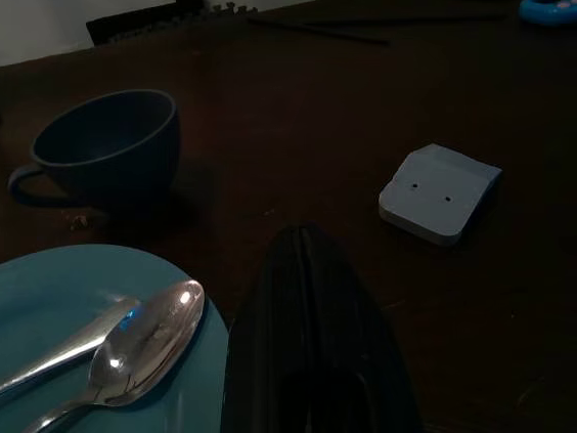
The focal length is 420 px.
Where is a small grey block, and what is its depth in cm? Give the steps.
Pixel: (439, 193)
Edge pixels: (399, 167), (474, 214)
Size in pixels = √((474 − 399)² + (214 − 167)²) = 89 px
Real size ≈ 4.9 cm
Distance = focal length × real size ÷ size in pixels = 420 × 4.9 ÷ 89 = 23.1 cm
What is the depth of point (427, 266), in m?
0.210
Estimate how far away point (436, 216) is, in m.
0.224
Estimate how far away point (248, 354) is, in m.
0.069
